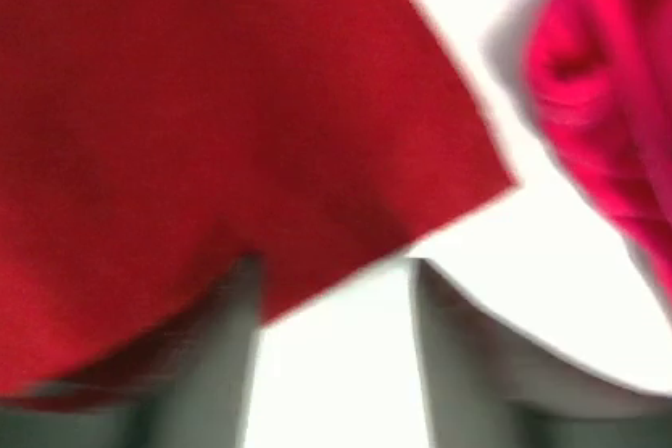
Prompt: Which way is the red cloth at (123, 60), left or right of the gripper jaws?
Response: left

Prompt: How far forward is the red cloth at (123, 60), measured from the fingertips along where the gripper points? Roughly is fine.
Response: 18 millimeters

